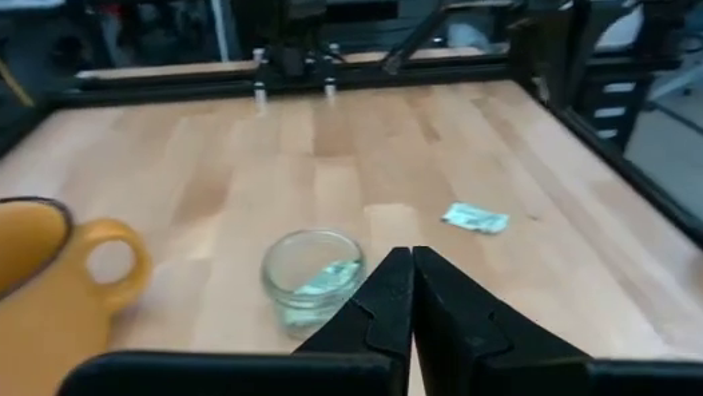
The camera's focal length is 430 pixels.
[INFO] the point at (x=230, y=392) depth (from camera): 3.6 centimeters
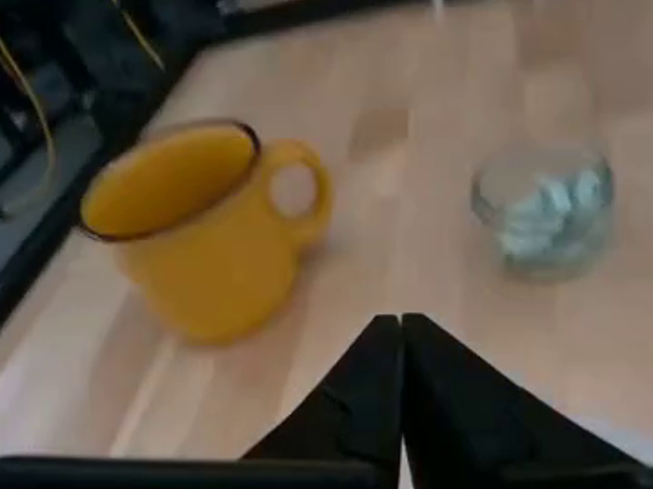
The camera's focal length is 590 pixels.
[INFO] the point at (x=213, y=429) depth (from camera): 31.8 centimeters
